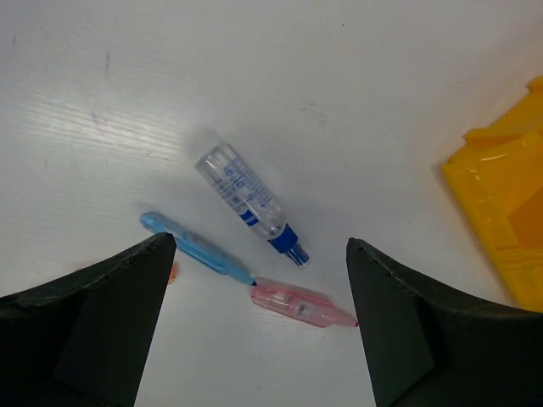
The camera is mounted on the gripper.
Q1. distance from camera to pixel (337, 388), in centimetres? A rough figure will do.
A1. 35

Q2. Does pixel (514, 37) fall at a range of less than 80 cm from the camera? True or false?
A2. true

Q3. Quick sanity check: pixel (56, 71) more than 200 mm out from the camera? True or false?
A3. true

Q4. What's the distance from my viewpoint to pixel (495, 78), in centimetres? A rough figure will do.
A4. 33

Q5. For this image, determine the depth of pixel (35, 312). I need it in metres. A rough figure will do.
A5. 0.06

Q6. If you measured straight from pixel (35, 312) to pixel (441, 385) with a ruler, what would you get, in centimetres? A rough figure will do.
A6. 8

